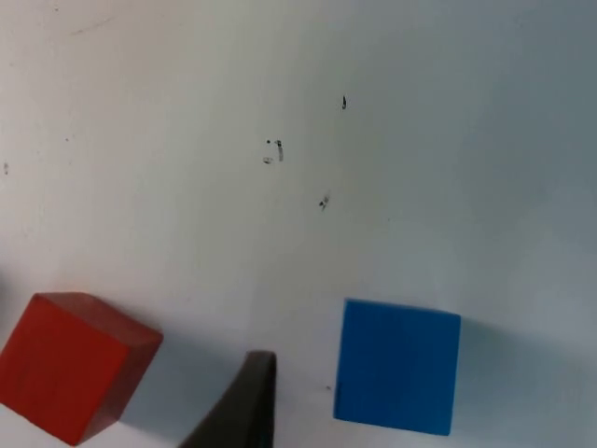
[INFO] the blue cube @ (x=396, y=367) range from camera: 236 millimeters
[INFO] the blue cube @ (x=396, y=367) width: 48 millimeters
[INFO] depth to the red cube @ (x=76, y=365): 243 millimeters
